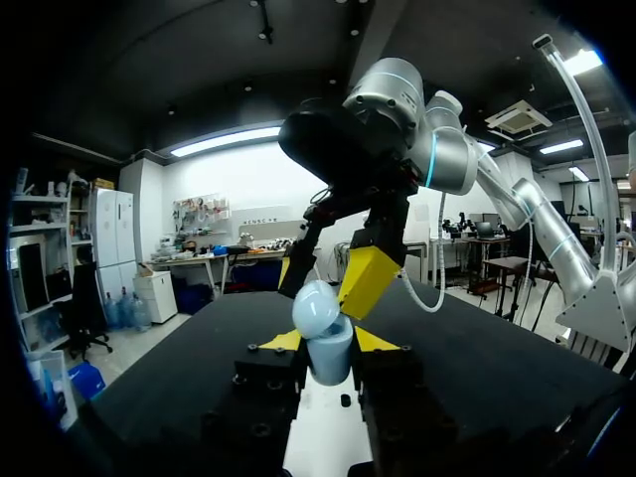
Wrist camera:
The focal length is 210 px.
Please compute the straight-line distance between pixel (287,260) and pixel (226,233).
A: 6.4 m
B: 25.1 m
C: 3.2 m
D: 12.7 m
C
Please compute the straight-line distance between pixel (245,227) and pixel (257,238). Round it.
0.3 m
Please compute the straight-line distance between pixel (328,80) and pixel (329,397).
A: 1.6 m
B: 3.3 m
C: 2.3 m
B
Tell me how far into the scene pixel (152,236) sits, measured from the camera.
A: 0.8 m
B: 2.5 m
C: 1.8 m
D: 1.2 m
B
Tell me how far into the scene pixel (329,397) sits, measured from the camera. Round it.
0.2 m
